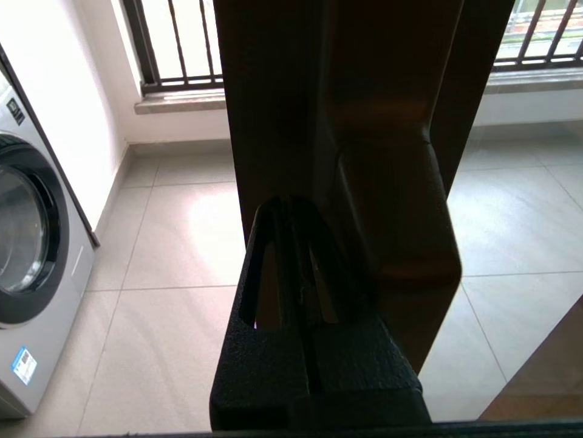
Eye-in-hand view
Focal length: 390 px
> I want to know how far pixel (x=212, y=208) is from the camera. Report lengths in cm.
163.5
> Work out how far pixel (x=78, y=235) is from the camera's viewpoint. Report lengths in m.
1.266
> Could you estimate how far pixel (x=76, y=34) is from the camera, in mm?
1396
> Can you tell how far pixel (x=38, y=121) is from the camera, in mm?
1119
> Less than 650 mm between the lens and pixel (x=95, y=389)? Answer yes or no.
No
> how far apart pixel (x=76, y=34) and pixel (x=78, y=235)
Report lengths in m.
0.776
